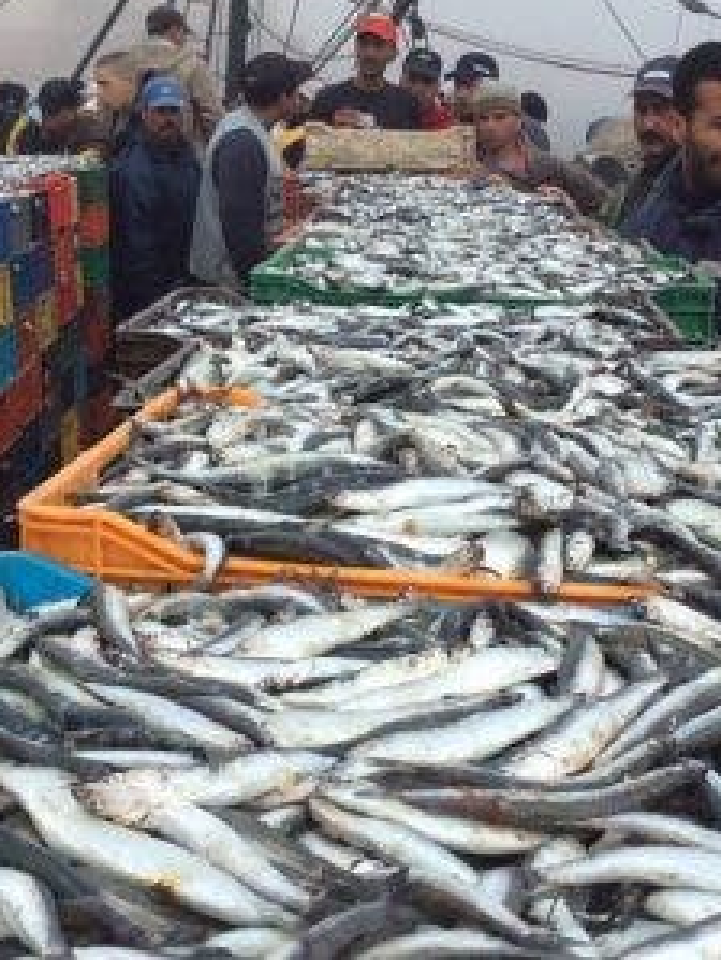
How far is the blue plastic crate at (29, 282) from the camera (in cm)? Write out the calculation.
Endpoints: (25, 251), (32, 307)
Physical span ≈ 31.7 cm
Span in pixels = √((32 − 25)² + (307 − 251)²) = 56 px
Focal length ≈ 1550 px
Depth = focal length × physical span ÷ span in pixels = 1550 × 31.7 ÷ 56 = 877.4 cm
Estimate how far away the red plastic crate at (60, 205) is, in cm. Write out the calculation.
Endpoints: (55, 172), (68, 235)
Physical span ≈ 39.2 cm
Span in pixels = √((68 − 55)² + (235 − 172)²) = 64 px
Depth = focal length × physical span ÷ span in pixels = 1550 × 39.2 ÷ 64 = 949.4 cm
